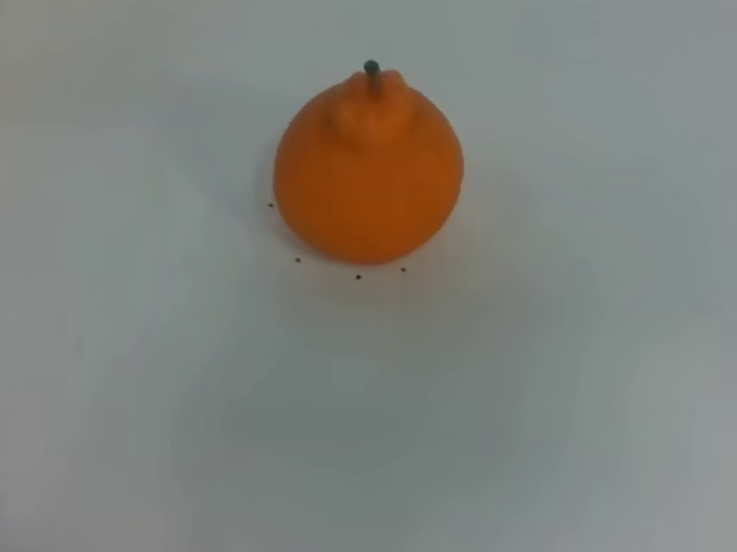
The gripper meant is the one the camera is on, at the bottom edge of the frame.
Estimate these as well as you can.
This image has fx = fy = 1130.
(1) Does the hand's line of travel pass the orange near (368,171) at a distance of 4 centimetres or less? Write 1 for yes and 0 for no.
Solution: 0
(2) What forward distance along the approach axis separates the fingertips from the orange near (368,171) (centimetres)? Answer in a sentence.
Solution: Counting only the direction the gripper points, the orange near (368,171) is ahead of the jaw tips by 33.3 centimetres.
